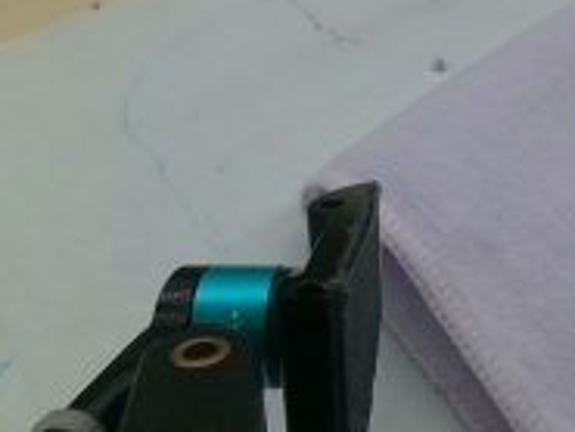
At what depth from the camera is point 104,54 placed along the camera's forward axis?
23.8cm

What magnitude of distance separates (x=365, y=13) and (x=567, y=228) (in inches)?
4.20

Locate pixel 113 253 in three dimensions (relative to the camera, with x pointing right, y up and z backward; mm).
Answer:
(-45, -10, -194)

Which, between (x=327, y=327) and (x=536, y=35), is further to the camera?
(x=536, y=35)

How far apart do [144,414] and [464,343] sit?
0.366 feet

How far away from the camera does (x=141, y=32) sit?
0.242 m

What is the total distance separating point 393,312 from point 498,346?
2.8 centimetres

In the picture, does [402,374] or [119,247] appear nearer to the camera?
[402,374]

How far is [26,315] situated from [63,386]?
2.3 cm

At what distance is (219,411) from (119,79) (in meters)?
0.183

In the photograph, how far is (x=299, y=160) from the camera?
202mm

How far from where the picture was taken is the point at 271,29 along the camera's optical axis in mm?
235

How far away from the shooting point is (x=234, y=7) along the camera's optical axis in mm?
244

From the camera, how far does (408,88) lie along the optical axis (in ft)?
0.695

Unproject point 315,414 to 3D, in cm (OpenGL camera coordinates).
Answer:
(0.3, -2.3, -7.8)

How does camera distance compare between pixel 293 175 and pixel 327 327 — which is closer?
pixel 327 327

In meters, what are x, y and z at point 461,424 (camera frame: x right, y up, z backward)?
(0.040, -0.048, -0.152)

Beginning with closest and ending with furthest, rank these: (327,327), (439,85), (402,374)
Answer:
(327,327) → (402,374) → (439,85)

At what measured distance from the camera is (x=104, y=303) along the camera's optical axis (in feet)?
0.608

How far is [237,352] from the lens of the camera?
0.073 m

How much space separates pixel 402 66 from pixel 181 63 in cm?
7.2

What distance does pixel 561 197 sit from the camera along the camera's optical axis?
181mm

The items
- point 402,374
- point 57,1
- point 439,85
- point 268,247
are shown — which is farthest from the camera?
point 57,1
